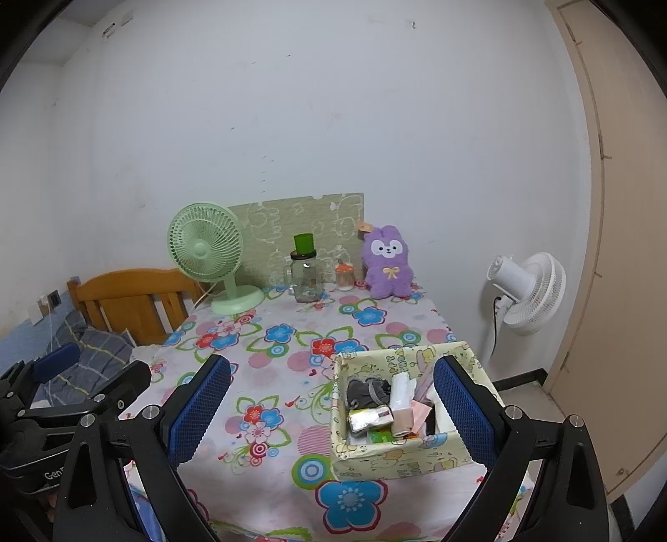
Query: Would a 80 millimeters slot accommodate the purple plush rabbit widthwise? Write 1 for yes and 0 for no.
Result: 0
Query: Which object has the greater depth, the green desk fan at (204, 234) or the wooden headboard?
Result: wooden headboard
